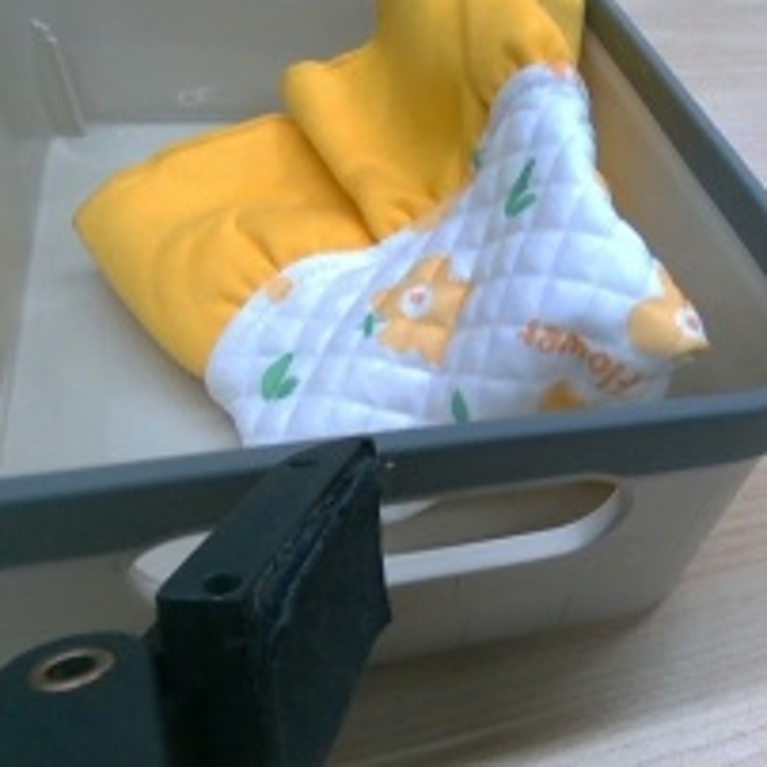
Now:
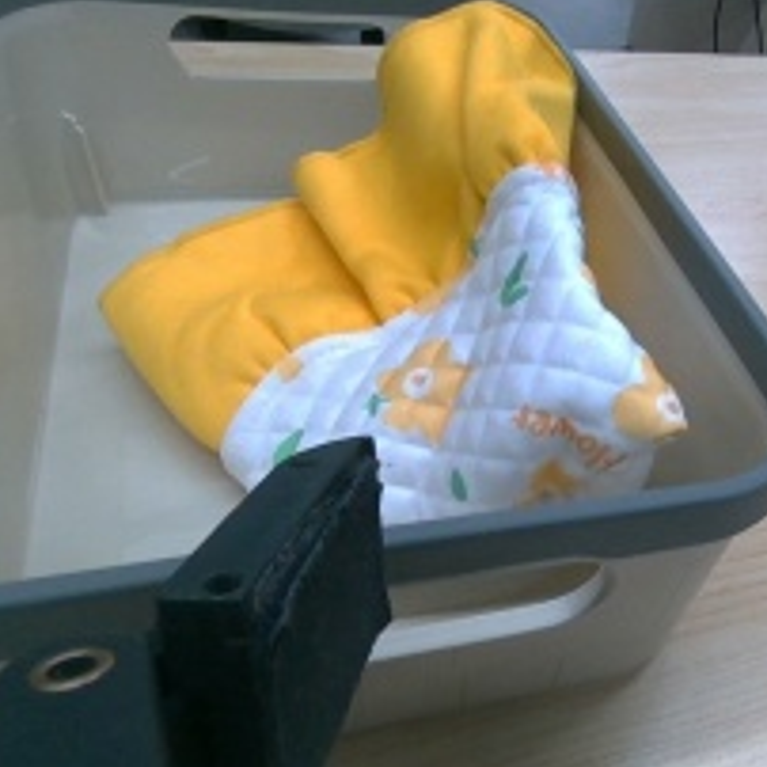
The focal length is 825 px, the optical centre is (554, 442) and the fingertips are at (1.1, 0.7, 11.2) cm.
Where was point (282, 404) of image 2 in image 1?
[271, 326]
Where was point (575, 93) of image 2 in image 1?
out of view
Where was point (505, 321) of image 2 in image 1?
[510, 232]
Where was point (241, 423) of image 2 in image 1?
[226, 346]
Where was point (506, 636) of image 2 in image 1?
[512, 564]
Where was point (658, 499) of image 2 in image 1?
[682, 409]
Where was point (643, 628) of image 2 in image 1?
[659, 559]
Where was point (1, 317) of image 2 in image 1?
out of view
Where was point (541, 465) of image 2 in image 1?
[549, 385]
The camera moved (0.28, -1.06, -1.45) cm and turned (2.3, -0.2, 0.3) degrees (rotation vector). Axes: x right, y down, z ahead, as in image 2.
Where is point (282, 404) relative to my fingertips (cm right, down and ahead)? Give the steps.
Match in image 1: (271, 326)
Lens distortion: small
Without the rotation = (271, 326) rotated by (-2.3, 0.2, -0.3) degrees = (275, 361)
Shift in y = 361 − 404 = -43 px
Pixels from centre = 361 − 442 = -81 px
Depth = (focal length × move down − pixels from centre × move ahead) ÷ shift = (825 × (-1.06) − (-81) × (-1.45)) ÷ (-43) = (-874.5 − 117.45) ÷ (-43) = -991.95 ÷ (-43) = 23.1 cm
Right of the camera = (x − centre x) × depth ÷ focal length = (282 − 554) × 23.1 ÷ 825 = -7.6 cm
Down from the camera = (y − centre y) × depth ÷ focal length = (404 − 442) × 23.1 ÷ 825 = -1.1 cm
From the fingertips = (right, down, depth) − fingertips = (-7.6, -1.1, 23.1) − (1.1, 0.7, 11.2) = (-8.7, -1.8, 11.9) cm
Between the fingers? no
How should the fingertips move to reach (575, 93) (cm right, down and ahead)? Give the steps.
Match in image 1: out of view, so can't triangulate
Estimated depth ≈ 28.8 cm
Right of the camera = (x − centre x) × depth ÷ focal length = (575 − 554) × 28.8 ÷ 825 = 0.7 cm
Down from the camera = (y − centre y) × depth ÷ focal length = (93 − 442) × 28.8 ÷ 825 = -12.2 cm
From the fingertips = (right, down, depth) − fingertips = (0.7, -12.2, 28.8) − (1.1, 0.7, 11.2) = (-0.4, -12.9, 17.6) cm
Between the fingers? no
